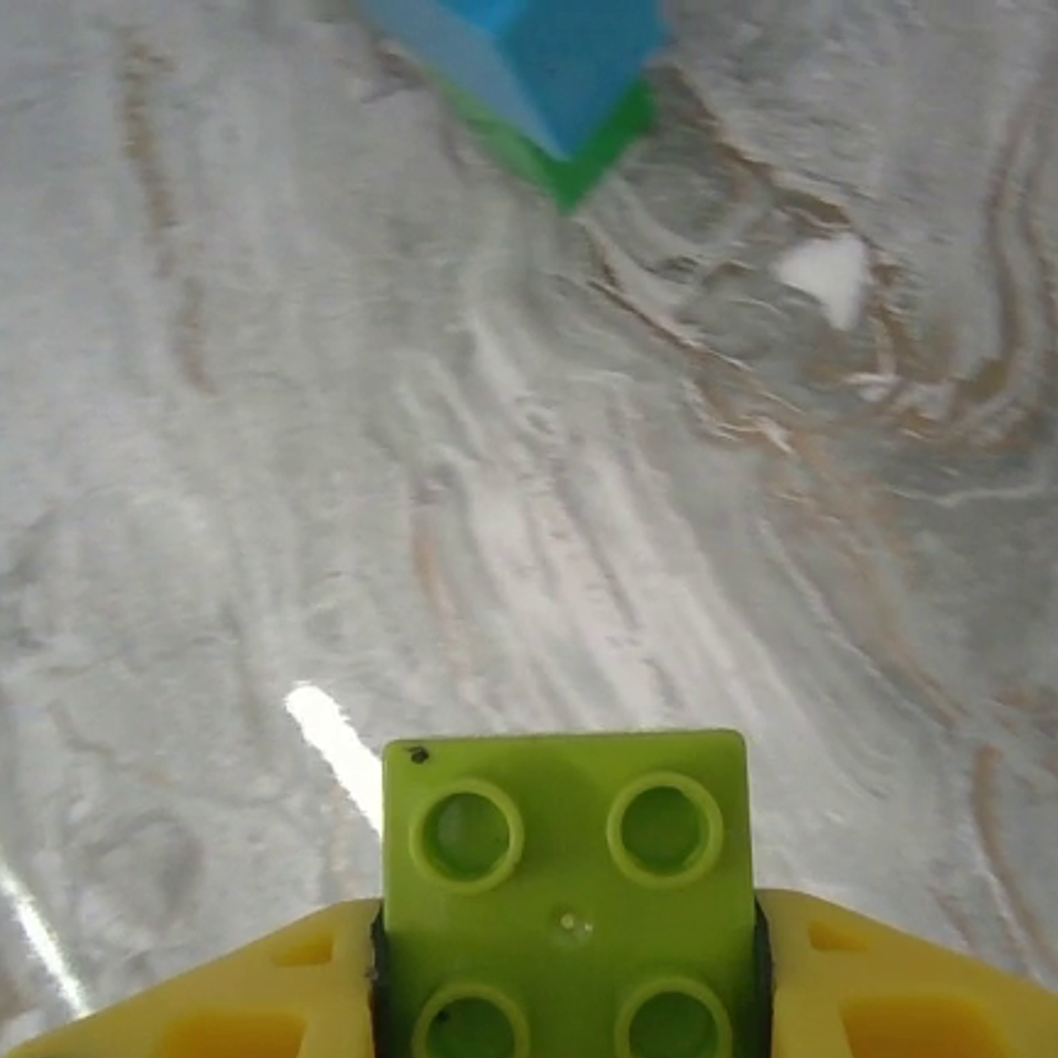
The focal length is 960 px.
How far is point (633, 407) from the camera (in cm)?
21.9
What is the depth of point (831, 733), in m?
0.196
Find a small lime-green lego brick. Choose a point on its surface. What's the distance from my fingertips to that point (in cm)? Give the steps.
Where the fingertips would meet: at (570, 950), depth ≈ 9.3 cm
Small lime-green lego brick: at (569, 904), depth ≈ 8.0 cm
Ahead = object depth − fingertip depth = 8.0 − 9.3 = -1.3 cm
Right of the fingertips ≈ 0.0 cm
Down from the fingertips ≈ -0.9 cm
Total distance = √(ahead² + right² + down²) = √((-1.3)² + 0.0² + (-0.9)²) = 1.6 cm
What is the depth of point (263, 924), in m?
0.233
